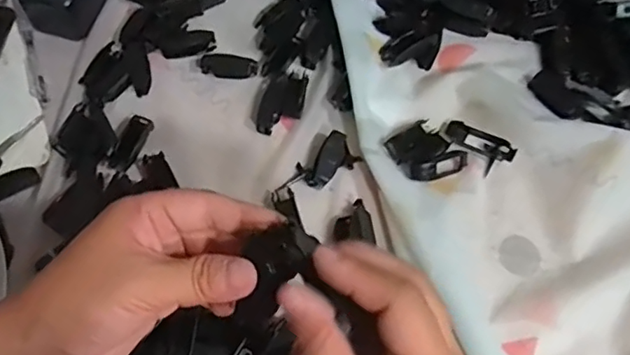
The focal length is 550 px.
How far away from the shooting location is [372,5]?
493 millimetres

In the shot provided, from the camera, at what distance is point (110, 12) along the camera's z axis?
0.50m

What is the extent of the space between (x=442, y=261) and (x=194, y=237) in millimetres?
209

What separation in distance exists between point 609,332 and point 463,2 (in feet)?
0.94

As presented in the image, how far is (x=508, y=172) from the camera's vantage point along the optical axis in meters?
0.46

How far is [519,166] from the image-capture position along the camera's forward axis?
461 mm

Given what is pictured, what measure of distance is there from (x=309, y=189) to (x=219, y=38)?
0.539 feet

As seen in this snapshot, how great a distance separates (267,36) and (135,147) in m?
0.15

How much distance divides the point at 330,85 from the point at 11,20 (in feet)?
0.96

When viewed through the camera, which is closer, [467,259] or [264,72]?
[467,259]

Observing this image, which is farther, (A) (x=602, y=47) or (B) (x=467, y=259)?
(A) (x=602, y=47)

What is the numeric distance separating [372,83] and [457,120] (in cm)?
7.8

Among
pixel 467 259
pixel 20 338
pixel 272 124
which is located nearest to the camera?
pixel 20 338

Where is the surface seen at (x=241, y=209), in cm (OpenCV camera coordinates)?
(-3.4, 1.4, 25.4)

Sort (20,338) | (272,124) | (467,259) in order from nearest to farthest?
(20,338) < (467,259) < (272,124)

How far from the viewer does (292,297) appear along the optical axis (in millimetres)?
229

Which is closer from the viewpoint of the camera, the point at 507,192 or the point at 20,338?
the point at 20,338

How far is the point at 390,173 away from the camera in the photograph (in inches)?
17.38

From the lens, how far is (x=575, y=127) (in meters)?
0.45

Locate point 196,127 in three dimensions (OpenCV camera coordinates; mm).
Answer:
(-102, -43, 466)

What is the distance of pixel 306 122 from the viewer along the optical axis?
1.535 feet

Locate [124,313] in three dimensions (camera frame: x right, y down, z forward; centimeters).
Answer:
(-8.1, 5.8, 23.1)

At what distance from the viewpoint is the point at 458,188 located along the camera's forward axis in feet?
1.46
